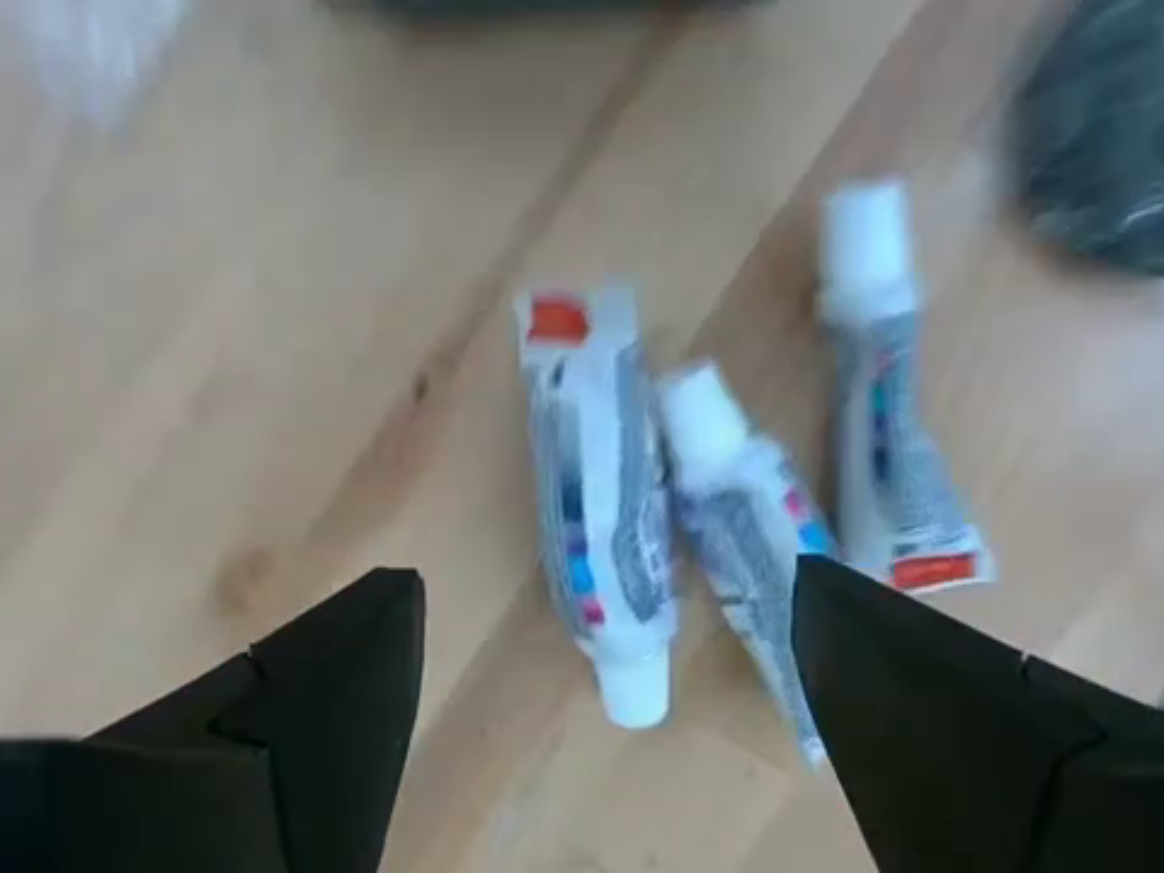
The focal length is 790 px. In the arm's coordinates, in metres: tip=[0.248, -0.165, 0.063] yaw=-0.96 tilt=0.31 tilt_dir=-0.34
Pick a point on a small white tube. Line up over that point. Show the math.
Small white tube: pixel (750, 512)
Where the gripper would land: (491, 471)
Gap right in the image: about 0.055 m
Gap up in the image: about -0.008 m
Image right, in the arm's axes = (cos(yaw), sin(yaw)) = (cos(-0.96), sin(-0.96)) = (0.574, -0.819)
Image up, in the arm's axes = (-sin(yaw), cos(yaw)) = (0.819, 0.574)
Move = gap right * image right + gap up * image up = 0.055 * (0.574, -0.819) + (-0.008) * (0.819, 0.574) = (0.025, -0.050) m
Goal = tip + move = (0.248, -0.165) + (0.025, -0.050) = (0.273, -0.215) m
Length of the move = sqrt(0.025^2 + (-0.050)^2) = 0.056 m
Lined up already (within 0.02 m)? 0.056 >= 0.02, so no
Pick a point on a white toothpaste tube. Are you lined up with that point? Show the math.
White toothpaste tube: pixel (605, 517)
Where the gripper would land: (491, 471)
Gap right in the image: about 0.020 m
Gap up in the image: about -0.007 m
Image right, in the arm's axes = (cos(yaw), sin(yaw)) = (cos(-0.96), sin(-0.96)) = (0.574, -0.819)
Image up, in the arm's axes = (-sin(yaw), cos(yaw)) = (0.819, 0.574)
Move = gap right * image right + gap up * image up = 0.020 * (0.574, -0.819) + (-0.007) * (0.819, 0.574) = (0.006, -0.020) m
Goal = tip + move = (0.248, -0.165) + (0.006, -0.020) = (0.254, -0.185) m
Length of the move = sqrt(0.006^2 + (-0.020)^2) = 0.021 m
Lined up (within 0.02 m)? 0.021 >= 0.02, so no
